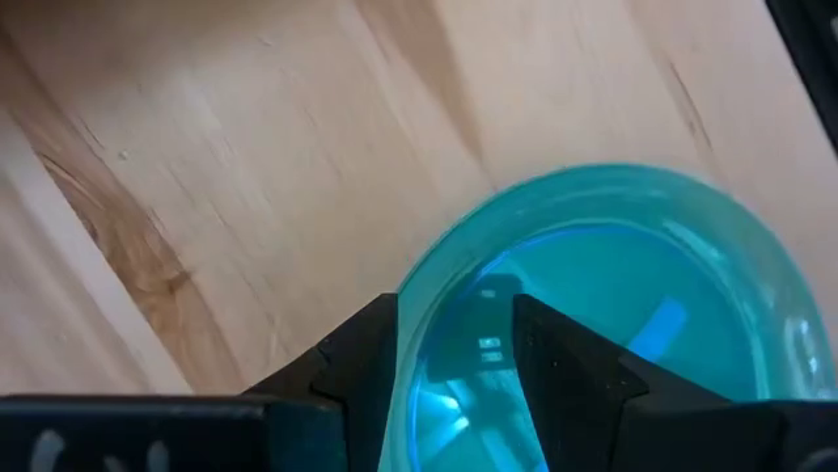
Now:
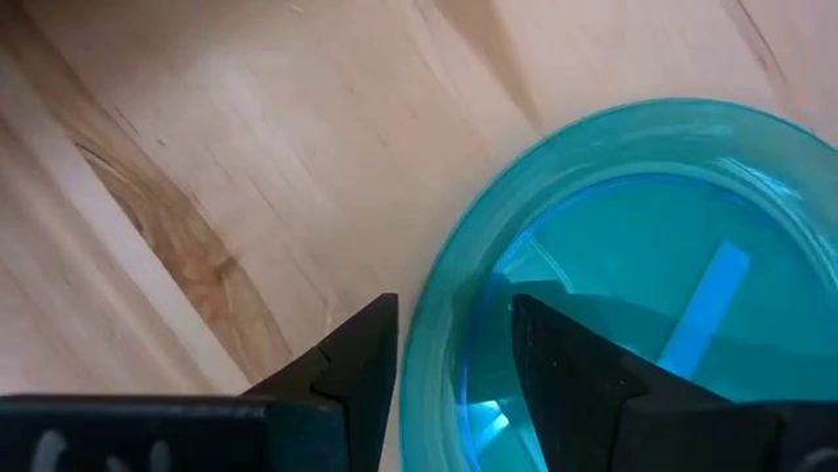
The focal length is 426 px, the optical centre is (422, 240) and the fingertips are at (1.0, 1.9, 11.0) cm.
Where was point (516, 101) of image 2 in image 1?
[470, 151]
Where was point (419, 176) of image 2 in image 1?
[373, 212]
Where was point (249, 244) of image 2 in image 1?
[203, 261]
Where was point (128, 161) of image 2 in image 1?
[89, 173]
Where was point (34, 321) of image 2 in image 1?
out of view
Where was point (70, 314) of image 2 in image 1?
[16, 313]
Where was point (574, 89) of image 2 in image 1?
[524, 145]
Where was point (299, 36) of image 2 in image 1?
[266, 66]
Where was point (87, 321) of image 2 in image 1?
[31, 321]
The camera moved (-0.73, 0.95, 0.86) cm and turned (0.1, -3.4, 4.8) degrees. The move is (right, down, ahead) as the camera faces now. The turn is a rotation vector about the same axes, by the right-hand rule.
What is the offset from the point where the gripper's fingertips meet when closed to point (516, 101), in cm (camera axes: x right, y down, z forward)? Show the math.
In image 1: (470, 151)
Lens distortion: small
Without the rotation = (470, 151) rotated by (-0.1, 3.4, -4.8) degrees = (488, 146)
Disparity in y = 146 - 101 = 45 px
Pixels from centre = 146 - 240 = -94 px
Depth = (focal length * move down - pixels from centre * move ahead) / disparity = (426 * 0.95 - (-94) * 0.86) / 45 = (404.7 - (-80.84)) / 45 = 485.54 / 45 = 10.8 cm
Right of the camera = (x - centre x) * depth / focal length = (516 - 422) * 10.8 / 426 = 2.4 cm
Down from the camera = (y - centre y) * depth / focal length = (101 - 240) * 10.8 / 426 = -3.5 cm
Offset = (right, down, depth) - fingertips = (2.4, -3.5, 10.8) - (1.0, 1.9, 11.0) = (1.4, -5.4, -0.2) cm
Between the fingers? no
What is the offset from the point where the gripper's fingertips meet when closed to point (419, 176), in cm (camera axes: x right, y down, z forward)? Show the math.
In image 1: (373, 212)
Lens distortion: small
Without the rotation = (373, 212) rotated by (-0.1, 3.4, -4.8) degrees = (396, 216)
Disparity in y = 216 - 176 = 40 px
Pixels from centre = 216 - 240 = -24 px
Depth = (focal length * move down - pixels from centre * move ahead) / disparity = (426 * 0.95 - (-24) * 0.86) / 40 = (404.7 - (-20.64)) / 40 = 425.34 / 40 = 10.6 cm
Right of the camera = (x - centre x) * depth / focal length = (419 - 422) * 10.6 / 426 = -0.1 cm
Down from the camera = (y - centre y) * depth / focal length = (176 - 240) * 10.6 / 426 = -1.6 cm
Offset = (right, down, depth) - fingertips = (-0.1, -1.6, 10.6) - (1.0, 1.9, 11.0) = (-1.1, -3.5, -0.4) cm
Between the fingers? no
